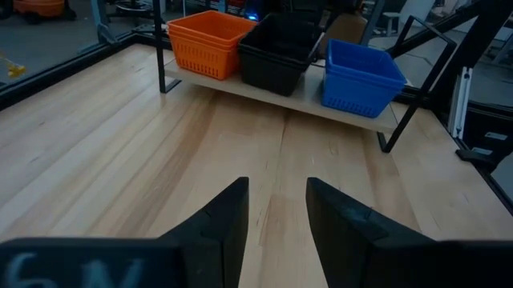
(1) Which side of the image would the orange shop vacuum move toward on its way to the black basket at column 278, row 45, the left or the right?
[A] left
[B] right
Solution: B
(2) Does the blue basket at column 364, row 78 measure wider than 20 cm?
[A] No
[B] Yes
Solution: A
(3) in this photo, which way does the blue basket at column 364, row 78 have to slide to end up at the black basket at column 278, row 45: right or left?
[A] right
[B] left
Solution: B
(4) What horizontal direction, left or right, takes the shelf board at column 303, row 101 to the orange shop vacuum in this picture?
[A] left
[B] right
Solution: A
